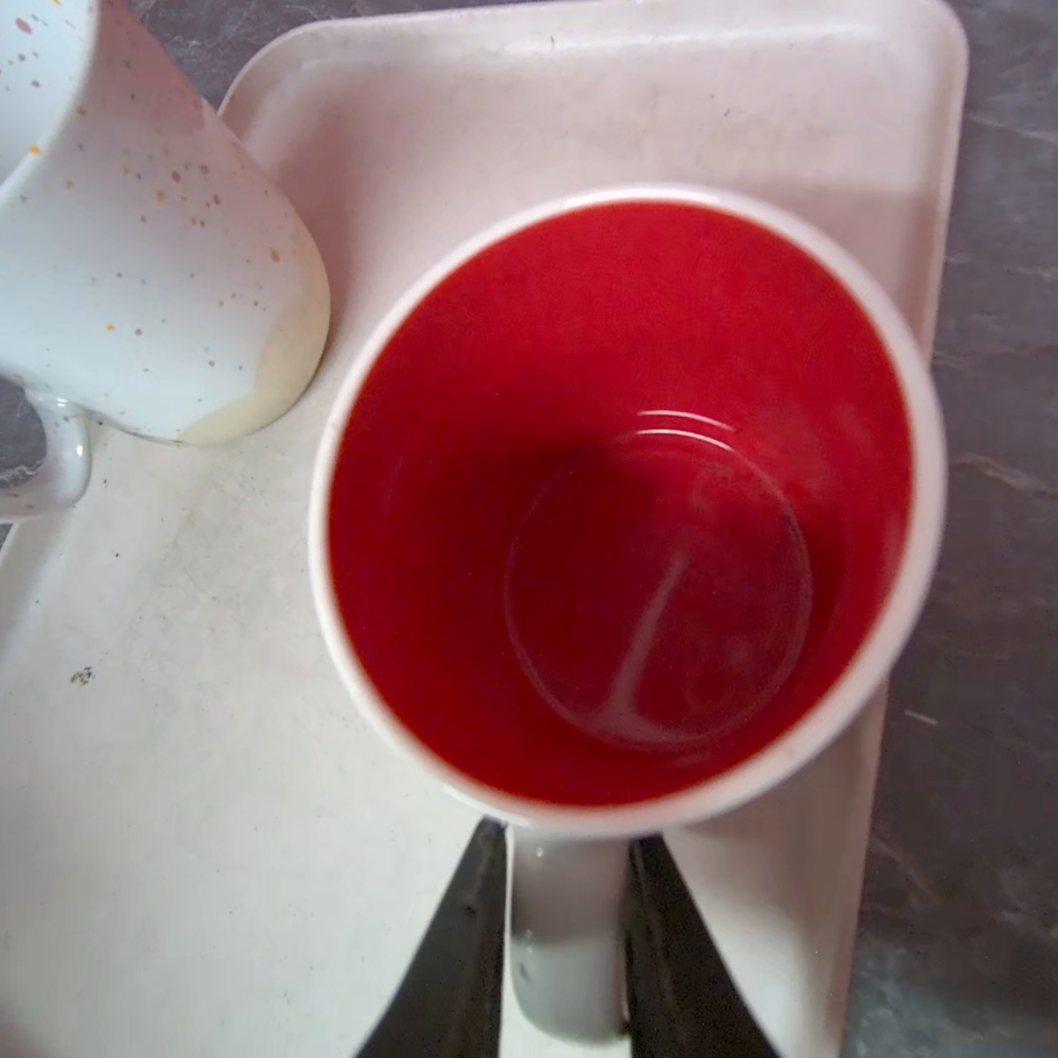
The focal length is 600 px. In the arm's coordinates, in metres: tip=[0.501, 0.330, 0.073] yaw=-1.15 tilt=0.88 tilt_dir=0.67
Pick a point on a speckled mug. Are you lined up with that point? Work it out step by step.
Speckled mug: at (32, 207)
Spot straight below the gripper: (546, 853)
Error right in the picture ≈ -0.092 m
Error up in the picture ≈ 0.109 m
Picture right, in the arm's axes = (cos(yaw), sin(yaw)) = (cos(-1.15), sin(-1.15)) = (0.408, -0.913)
Picture up, in the arm's axes = (-sin(yaw), cos(yaw)) = (0.913, 0.408)
Move = error right * picture right + error up * picture up = -0.092 * (0.408, -0.913) + 0.109 * (0.913, 0.408) = (0.062, 0.128) m
Target = tip + move = (0.501, 0.330) + (0.062, 0.128) = (0.563, 0.458) m
Distance to move = sqrt(0.062^2 + 0.128^2) = 0.142 m
Lined up (within 0.02 m)? 0.142 >= 0.02, so no
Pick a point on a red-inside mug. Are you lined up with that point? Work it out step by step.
Red-inside mug: at (631, 482)
Spot straight below the gripper: (546, 853)
Error right in the picture ≈ 0.013 m
Error up in the picture ≈ 0.069 m
Picture right, in the arm's axes = (cos(yaw), sin(yaw)) = (cos(-1.15), sin(-1.15)) = (0.408, -0.913)
Picture up, in the arm's axes = (-sin(yaw), cos(yaw)) = (0.913, 0.408)
Move = error right * picture right + error up * picture up = 0.013 * (0.408, -0.913) + 0.069 * (0.913, 0.408) = (0.068, 0.016) m
Target = tip + move = (0.501, 0.330) + (0.068, 0.016) = (0.569, 0.346) m
Distance to move = sqrt(0.068^2 + 0.016^2) = 0.070 m
Lined up (within 0.02 m)? 0.070 >= 0.02, so no
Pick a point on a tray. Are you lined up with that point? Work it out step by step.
Tray: at (155, 861)
Spot straight below the gripper: (546, 853)
Error right in the picture ≈ -0.130 m
Error up in the picture ≈ -0.011 m
Picture right, in the arm's axes = (cos(yaw), sin(yaw)) = (cos(-1.15), sin(-1.15)) = (0.408, -0.913)
Picture up, in the arm's axes = (-sin(yaw), cos(yaw)) = (0.913, 0.408)
Move = error right * picture right + error up * picture up = -0.130 * (0.408, -0.913) + (-0.011) * (0.913, 0.408) = (-0.063, 0.114) m
Target = tip + move = (0.501, 0.330) + (-0.063, 0.114) = (0.438, 0.444) m
Distance to move = sqrt((-0.063)^2 + 0.114^2) = 0.130 m
Lined up (within 0.02 m)? 0.130 >= 0.02, so no
